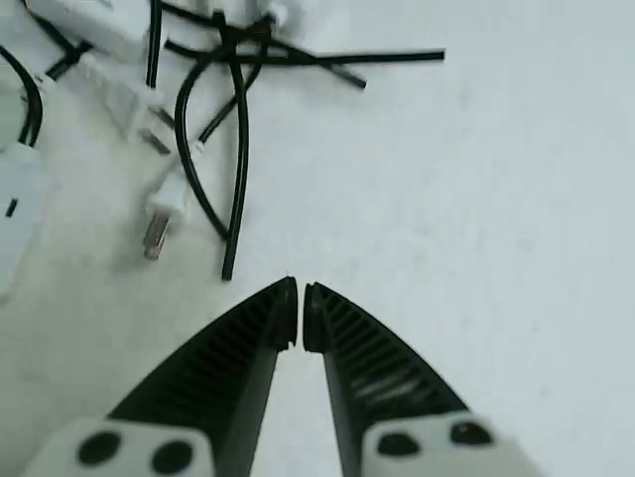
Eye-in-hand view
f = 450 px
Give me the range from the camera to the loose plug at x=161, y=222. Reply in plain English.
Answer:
From where the picture was taken, the loose plug at x=161, y=222 is about 18.0 cm away.
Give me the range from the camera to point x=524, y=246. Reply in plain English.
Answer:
From where the picture was taken, point x=524, y=246 is about 22.3 cm away.
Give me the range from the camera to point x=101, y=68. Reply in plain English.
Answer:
From where the picture was taken, point x=101, y=68 is about 19.6 cm away.
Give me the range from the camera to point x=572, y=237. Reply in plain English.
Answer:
From where the picture was taken, point x=572, y=237 is about 23.2 cm away.
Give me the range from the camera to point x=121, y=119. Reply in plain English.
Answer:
From where the picture was taken, point x=121, y=119 is about 19.3 cm away.
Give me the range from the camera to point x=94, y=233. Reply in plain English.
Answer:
From where the picture was taken, point x=94, y=233 is about 17.7 cm away.
